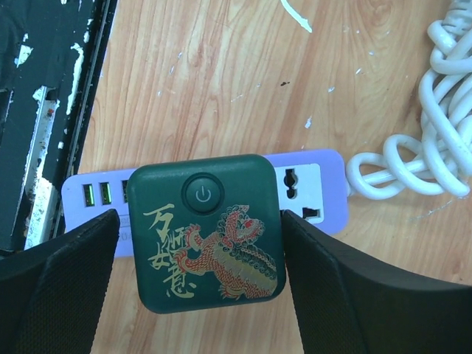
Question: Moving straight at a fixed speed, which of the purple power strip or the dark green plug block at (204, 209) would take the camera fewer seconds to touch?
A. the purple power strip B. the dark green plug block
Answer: B

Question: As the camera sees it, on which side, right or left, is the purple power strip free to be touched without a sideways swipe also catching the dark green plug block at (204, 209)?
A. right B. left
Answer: B

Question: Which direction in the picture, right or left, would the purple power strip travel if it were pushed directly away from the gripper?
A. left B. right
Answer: A

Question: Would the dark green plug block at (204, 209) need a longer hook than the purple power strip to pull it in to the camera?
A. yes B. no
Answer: B

